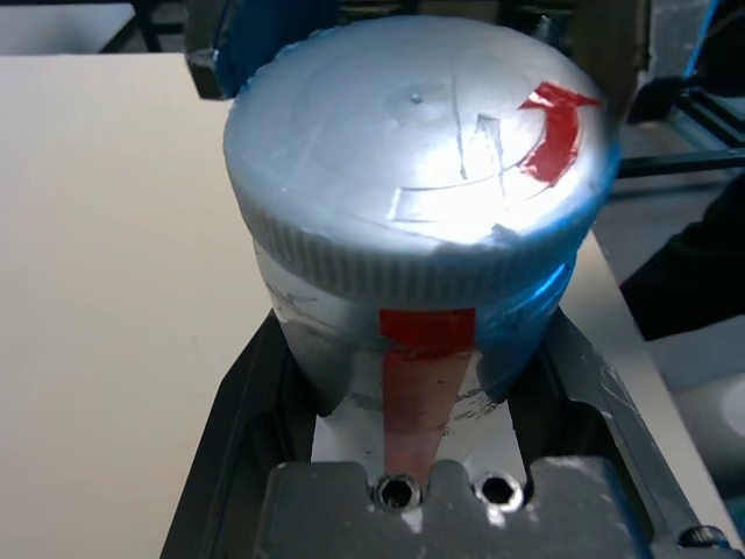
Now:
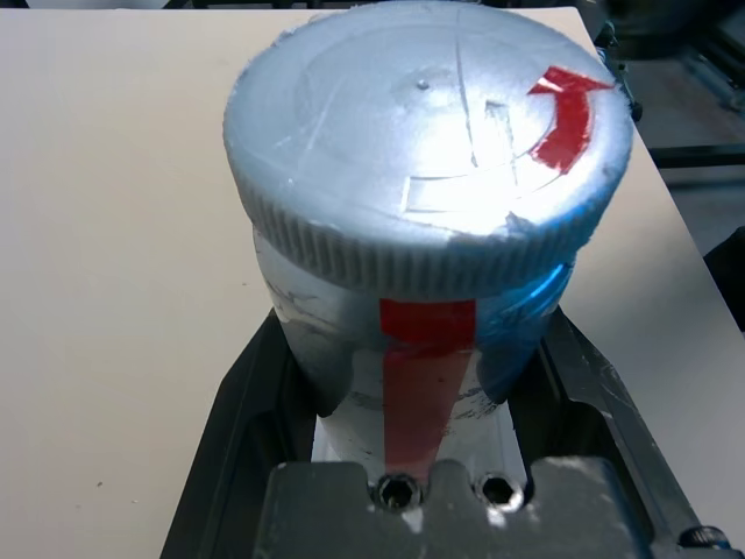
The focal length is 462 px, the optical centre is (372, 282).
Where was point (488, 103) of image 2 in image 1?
moved
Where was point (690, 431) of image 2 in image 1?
hidden
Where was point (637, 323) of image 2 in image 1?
hidden
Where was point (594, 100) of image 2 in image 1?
moved
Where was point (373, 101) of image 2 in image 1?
moved
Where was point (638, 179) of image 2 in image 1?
hidden
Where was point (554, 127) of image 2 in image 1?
moved
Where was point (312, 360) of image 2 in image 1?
on the gripper
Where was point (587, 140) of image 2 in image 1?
moved
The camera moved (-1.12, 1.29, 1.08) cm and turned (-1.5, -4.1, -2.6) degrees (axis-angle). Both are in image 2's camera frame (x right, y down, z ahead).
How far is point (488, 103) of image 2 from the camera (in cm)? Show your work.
In image 1: it moved, so can't triangulate
Depth by eye: about 6.2 cm
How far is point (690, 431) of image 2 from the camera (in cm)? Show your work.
In image 1: hidden, so can't triangulate
Depth by eye: about 22.2 cm
